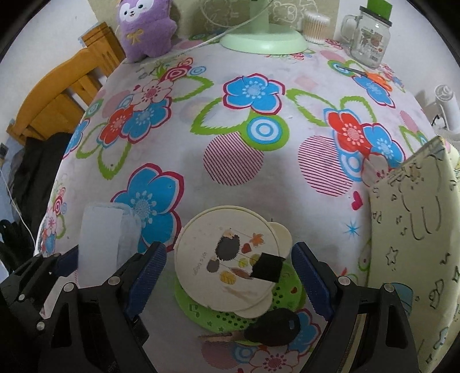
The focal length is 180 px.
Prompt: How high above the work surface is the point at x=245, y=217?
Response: 1.7 cm.

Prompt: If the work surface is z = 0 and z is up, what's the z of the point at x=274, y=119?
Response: 0.0 cm.

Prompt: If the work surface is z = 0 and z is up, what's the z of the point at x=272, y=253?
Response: 1.7 cm.

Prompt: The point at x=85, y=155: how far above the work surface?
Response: 0.0 cm.

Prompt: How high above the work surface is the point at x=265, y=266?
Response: 1.8 cm.

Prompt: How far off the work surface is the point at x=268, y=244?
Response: 1.7 cm.

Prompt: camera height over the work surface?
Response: 13.7 cm.

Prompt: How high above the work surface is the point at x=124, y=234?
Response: 2.6 cm.

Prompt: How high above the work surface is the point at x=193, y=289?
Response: 1.7 cm.

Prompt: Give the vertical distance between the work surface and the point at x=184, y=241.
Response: 1.7 cm.

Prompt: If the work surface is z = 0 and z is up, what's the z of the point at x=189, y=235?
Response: 1.7 cm.

